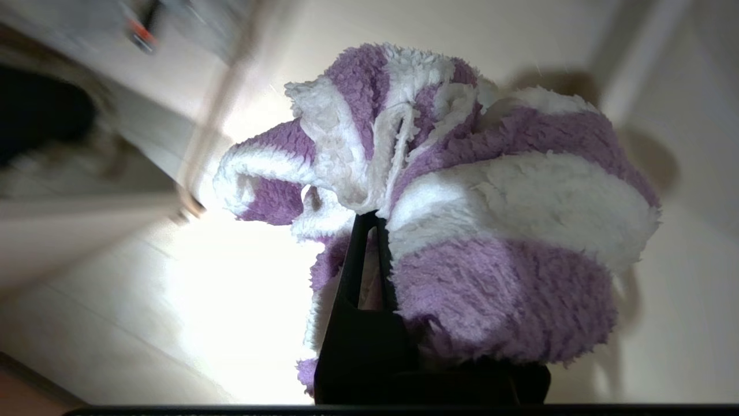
**Question:** the depth at the spot at pixel (571, 85)? Say it as you would aloud.
**Answer:** Thirty centimetres.

